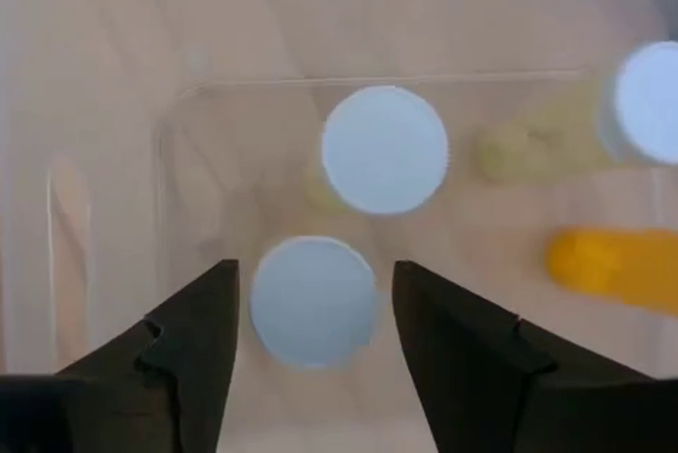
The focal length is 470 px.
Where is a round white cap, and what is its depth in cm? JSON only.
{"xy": [667, 119], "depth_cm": 9.2}
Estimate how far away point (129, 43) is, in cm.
16.0
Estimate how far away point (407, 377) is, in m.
0.160
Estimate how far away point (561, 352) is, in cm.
6.5
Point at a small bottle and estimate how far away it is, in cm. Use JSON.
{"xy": [663, 272], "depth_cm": 11.2}
